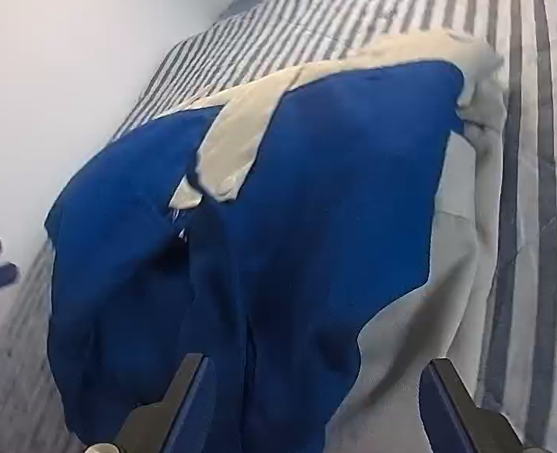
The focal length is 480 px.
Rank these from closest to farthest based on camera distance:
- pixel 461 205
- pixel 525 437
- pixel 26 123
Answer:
pixel 525 437
pixel 461 205
pixel 26 123

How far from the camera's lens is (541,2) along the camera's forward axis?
1.085 feet

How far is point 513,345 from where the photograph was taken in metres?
0.196

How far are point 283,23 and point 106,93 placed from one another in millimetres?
356

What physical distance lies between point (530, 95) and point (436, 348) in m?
0.186

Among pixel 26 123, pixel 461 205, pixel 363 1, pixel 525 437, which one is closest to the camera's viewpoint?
pixel 525 437

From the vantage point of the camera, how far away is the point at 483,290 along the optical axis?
22.1cm

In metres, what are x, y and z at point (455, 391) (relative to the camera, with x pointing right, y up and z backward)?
(0.038, -0.035, -0.093)

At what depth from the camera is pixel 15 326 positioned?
1.781 ft

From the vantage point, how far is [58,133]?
28.08 inches

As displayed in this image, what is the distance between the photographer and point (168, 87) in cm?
71.1

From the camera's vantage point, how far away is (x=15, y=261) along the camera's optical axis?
65.3 centimetres

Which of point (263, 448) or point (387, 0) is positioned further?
point (387, 0)

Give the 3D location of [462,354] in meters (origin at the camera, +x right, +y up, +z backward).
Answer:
(0.086, -0.060, -0.208)

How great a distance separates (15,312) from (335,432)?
52.7 cm

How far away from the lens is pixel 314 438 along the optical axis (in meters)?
0.185

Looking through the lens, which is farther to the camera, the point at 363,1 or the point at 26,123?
the point at 26,123

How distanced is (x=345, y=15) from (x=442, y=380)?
496 mm

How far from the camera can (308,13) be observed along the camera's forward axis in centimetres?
57.7

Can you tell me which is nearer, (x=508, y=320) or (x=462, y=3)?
(x=508, y=320)

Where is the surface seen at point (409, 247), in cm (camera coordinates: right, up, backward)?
(5.4, -0.9, -19.4)

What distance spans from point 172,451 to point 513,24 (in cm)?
38.8

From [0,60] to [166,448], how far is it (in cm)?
75.0
